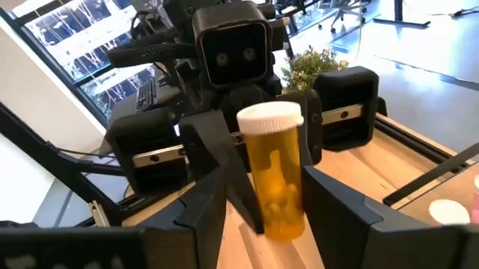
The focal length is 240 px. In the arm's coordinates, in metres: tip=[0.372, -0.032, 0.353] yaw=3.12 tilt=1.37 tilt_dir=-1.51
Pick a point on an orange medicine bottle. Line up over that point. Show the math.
Orange medicine bottle: pixel (270, 119)
Where the gripper would land: (268, 176)
Error right in the picture ≈ 0.011 m
Error up in the picture ≈ -0.004 m
Picture right, in the arm's axes = (cos(yaw), sin(yaw)) = (cos(3.12), sin(3.12)) = (-1.000, 0.022)
Picture up, in the arm's axes = (-sin(yaw), cos(yaw)) = (-0.022, -1.000)
Move = error right * picture right + error up * picture up = 0.011 * (-1.000, 0.022) + (-0.004) * (-0.022, -1.000) = (-0.011, 0.004) m
New position = tip + move = (0.372, -0.032) + (-0.011, 0.004) = (0.361, -0.028) m
Distance to move = sqrt((-0.011)^2 + 0.004^2) = 0.012 m
Lined up before the move (within 0.02 m)? 0.012 < 0.02, so yes
